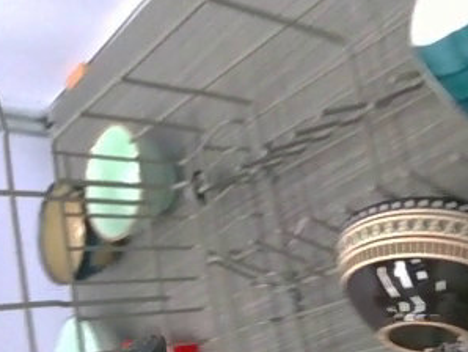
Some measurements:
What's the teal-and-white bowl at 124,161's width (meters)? 0.108 m
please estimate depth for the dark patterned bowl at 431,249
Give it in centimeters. 35.4 cm
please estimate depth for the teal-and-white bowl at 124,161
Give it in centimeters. 71.1 cm
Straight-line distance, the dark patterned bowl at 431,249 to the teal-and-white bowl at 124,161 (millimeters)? 451 mm
